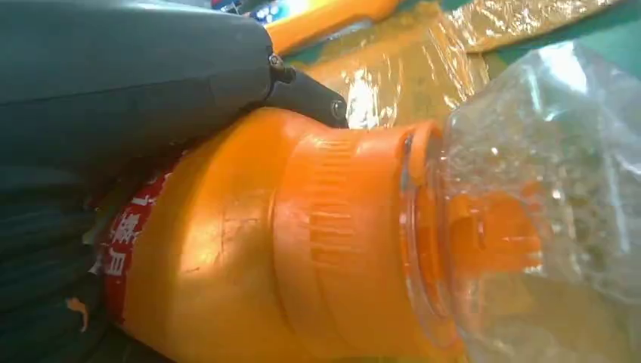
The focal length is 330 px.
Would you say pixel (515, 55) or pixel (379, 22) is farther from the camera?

pixel (379, 22)

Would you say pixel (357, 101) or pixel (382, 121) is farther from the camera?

pixel (357, 101)

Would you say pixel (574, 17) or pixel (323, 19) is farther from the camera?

pixel (323, 19)

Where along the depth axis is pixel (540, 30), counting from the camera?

about 25.7 cm

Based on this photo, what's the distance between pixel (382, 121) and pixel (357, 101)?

about 5.2 cm

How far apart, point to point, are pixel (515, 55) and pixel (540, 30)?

about 3.3 cm

